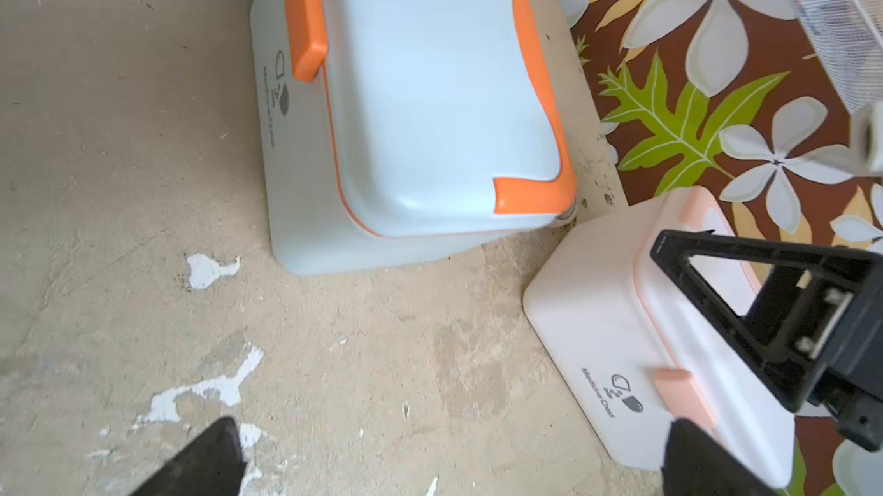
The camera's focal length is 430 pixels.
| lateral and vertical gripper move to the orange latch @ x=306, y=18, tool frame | 2.8 inches left / 2.7 inches up. |
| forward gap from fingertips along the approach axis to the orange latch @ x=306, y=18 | 6.4 inches. |
